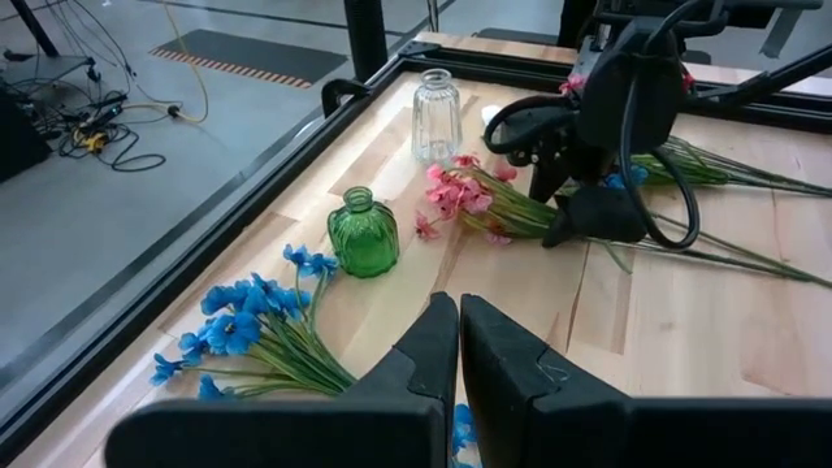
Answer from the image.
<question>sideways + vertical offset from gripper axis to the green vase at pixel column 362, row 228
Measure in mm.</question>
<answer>Shift 65 millimetres to the left and 70 millimetres down.</answer>
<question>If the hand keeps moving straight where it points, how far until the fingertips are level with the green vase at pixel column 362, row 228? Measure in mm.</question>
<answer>About 275 millimetres along the axis.</answer>
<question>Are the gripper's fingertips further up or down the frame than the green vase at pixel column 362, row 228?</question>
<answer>In the frame, the gripper's fingertips appear further down.</answer>
